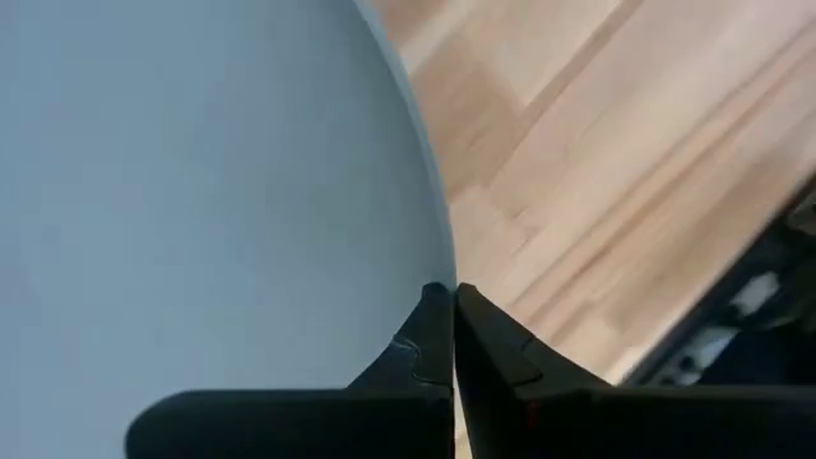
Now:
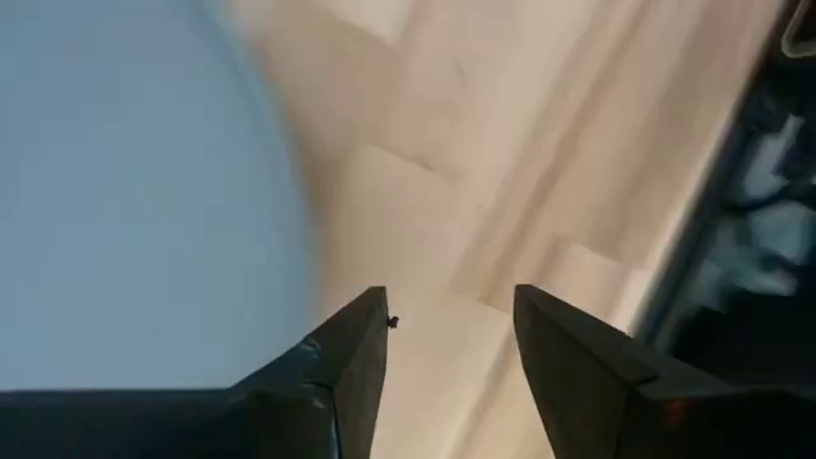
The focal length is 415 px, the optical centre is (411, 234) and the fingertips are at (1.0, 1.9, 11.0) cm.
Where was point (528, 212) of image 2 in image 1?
[575, 275]
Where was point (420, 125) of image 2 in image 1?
[518, 184]
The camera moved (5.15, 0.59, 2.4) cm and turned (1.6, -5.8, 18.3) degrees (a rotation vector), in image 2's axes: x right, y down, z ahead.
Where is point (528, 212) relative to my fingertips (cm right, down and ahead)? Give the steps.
Same point in image 1: (575, 275)
Lens distortion: small
Without the rotation = (575, 275) rotated by (-1.6, 5.8, -18.3) degrees = (632, 226)
Disparity in x = 632 − 528 = 104 px
Pixels from centre = 632 − 411 = 221 px
Depth = (focal length × move right − pixels from centre × move ahead) / disparity = (415 × 5.15 − 221 × 2.4) / 104 = (2137.25 − 530.4) / 104 = 1606.85 / 104 = 15.5 cm
Right of the camera = (x − centre x) × depth / focal length = (528 − 411) × 15.5 / 415 = 4.4 cm
Down from the camera = (y − centre y) × depth / focal length = (212 − 234) × 15.5 / 415 = -0.8 cm
From the fingertips = (right, down, depth) − fingertips = (4.4, -0.8, 15.5) − (1.0, 1.9, 11.0) = (3.4, -2.7, 4.5) cm
Between the fingers? no
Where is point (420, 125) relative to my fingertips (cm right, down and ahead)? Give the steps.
Same point in image 1: (518, 184)
Lens distortion: small
Without the rotation = (518, 184) rotated by (-1.6, 5.8, -18.3) degrees = (543, 156)
Disparity in x = 543 − 420 = 123 px
Pixels from centre = 543 − 411 = 132 px
Depth = (focal length × move right − pixels from centre × move ahead) / disparity = (415 × 5.15 − 132 × 2.4) / 123 = (2137.25 − 316.8) / 123 = 1820.45 / 123 = 14.8 cm
Right of the camera = (x − centre x) × depth / focal length = (420 − 411) × 14.8 / 415 = 0.3 cm
Down from the camera = (y − centre y) × depth / focal length = (125 − 234) × 14.8 / 415 = -3.9 cm
From the fingertips = (right, down, depth) − fingertips = (0.3, -3.9, 14.8) − (1.0, 1.9, 11.0) = (-0.7, -5.8, 3.8) cm
Between the fingers? no
